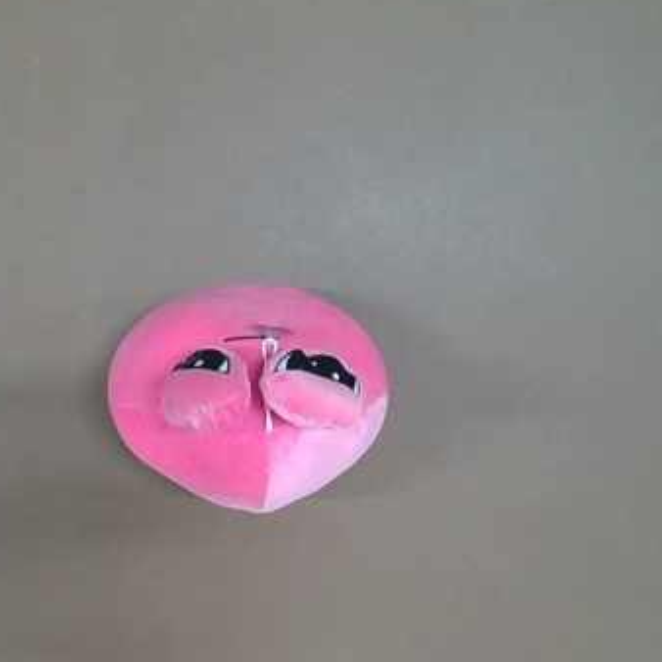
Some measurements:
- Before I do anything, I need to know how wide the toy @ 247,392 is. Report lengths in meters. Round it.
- It's about 0.17 meters across.
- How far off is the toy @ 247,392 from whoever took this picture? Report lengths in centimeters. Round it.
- Estimated at 41 centimeters.
